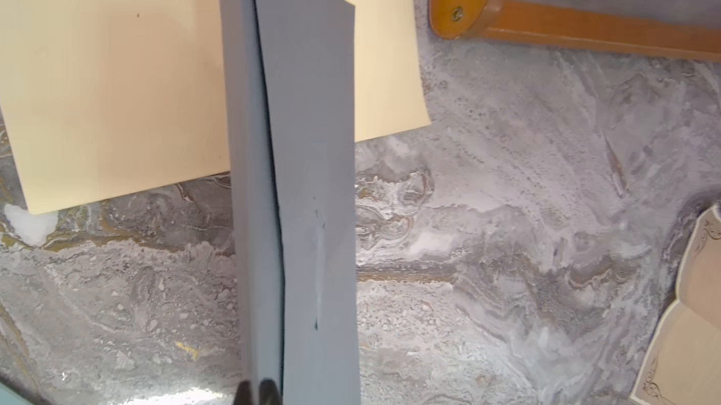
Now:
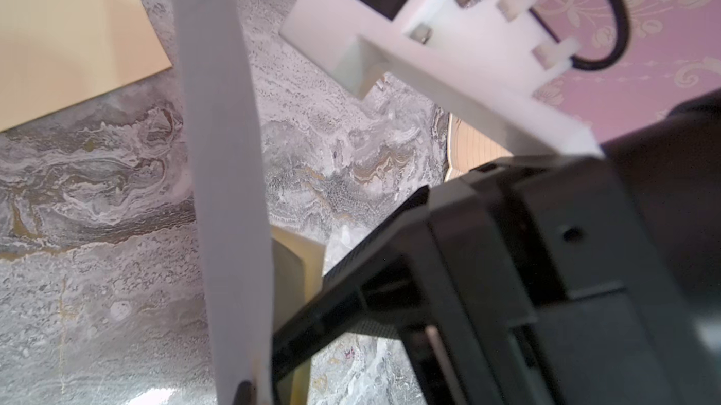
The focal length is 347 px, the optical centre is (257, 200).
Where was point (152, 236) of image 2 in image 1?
[384, 284]
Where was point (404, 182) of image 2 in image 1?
[618, 300]
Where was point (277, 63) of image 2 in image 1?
[526, 150]
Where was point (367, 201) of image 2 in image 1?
[574, 309]
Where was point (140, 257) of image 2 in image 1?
[370, 300]
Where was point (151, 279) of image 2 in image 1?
[372, 322]
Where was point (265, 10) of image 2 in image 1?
[529, 98]
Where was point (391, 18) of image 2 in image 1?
moved
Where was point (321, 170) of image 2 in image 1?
[539, 264]
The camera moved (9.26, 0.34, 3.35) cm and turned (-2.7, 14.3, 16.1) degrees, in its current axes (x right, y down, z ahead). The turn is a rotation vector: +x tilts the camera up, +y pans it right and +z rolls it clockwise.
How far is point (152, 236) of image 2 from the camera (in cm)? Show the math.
Match in image 1: (384, 284)
Lens distortion: small
Corrected for the turn = (384, 284) rotated by (2.7, -14.3, -16.1) degrees = (307, 238)
Shift in x = 307 − 152 = 155 px
Pixels from centre = 307 − 257 = 50 px
Depth = (focal length × move right − pixels from centre × move ahead) / shift = (347 × 9.26 − 50 × 3.35) / 155 = (3213.22 − 167.5) / 155 = 3045.72 / 155 = 19.6 cm
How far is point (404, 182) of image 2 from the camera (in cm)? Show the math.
Match in image 1: (618, 300)
Lens distortion: small
Corrected for the turn = (618, 300) rotated by (2.7, -14.3, -16.1) degrees = (480, 193)
Shift in x = 480 − 404 = 76 px
Pixels from centre = 480 − 257 = 223 px
Depth = (focal length × move right − pixels from centre × move ahead) / shift = (347 × 9.26 − 223 × 3.35) / 76 = (3213.22 − 747.05) / 76 = 2466.17 / 76 = 32.4 cm
